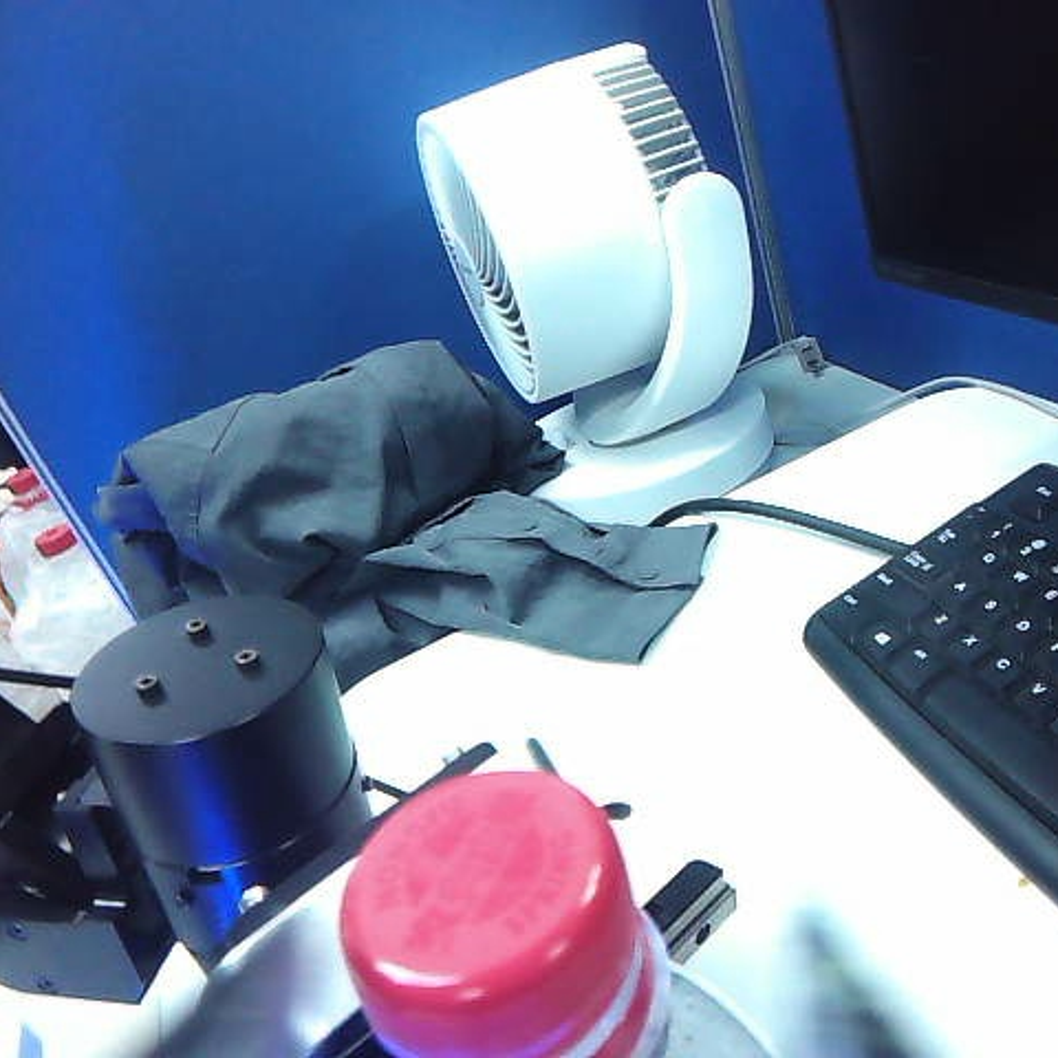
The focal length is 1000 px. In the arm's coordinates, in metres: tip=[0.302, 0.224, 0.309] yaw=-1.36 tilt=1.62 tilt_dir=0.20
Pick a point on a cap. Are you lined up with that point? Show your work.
Cap: pixel (492, 904)
Where the gripper would land if it went straight down: (590, 1014)
Gap right in the image ≈ -0.009 m
Gap up in the image ≈ 0.009 m
Image right, in the arm's axes = (cos(yaw), sin(yaw)) = (cos(-1.36), sin(-1.36)) = (0.209, -0.978)
Image up, in the arm's axes = (-sin(yaw), cos(yaw)) = (0.978, 0.209)
Move = gap right × image right + gap up × image up = -0.009 × (0.209, -0.978) + 0.009 × (0.978, 0.209) = (0.007, 0.011) m
Target = tip + move = (0.302, 0.224) + (0.007, 0.011) = (0.309, 0.235) m
Distance to move = √(0.007² + 0.011²) = 0.013 m
Lined up (within 0.02 m)? 0.013 < 0.02, so yes
